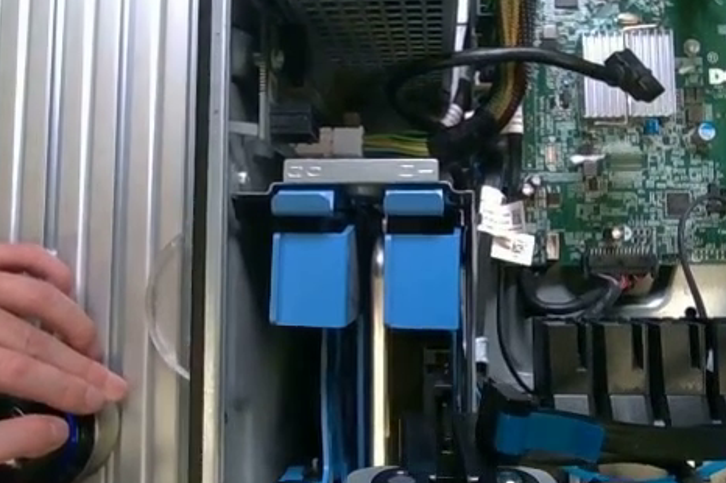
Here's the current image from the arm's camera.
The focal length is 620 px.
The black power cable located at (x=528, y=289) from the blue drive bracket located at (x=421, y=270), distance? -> 14.7 cm
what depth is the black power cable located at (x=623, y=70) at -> Close to 24.4 cm.
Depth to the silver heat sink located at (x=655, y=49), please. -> Its depth is about 30.3 cm.
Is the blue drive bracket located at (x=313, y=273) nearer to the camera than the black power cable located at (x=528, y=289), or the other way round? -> The blue drive bracket, by the look of it.
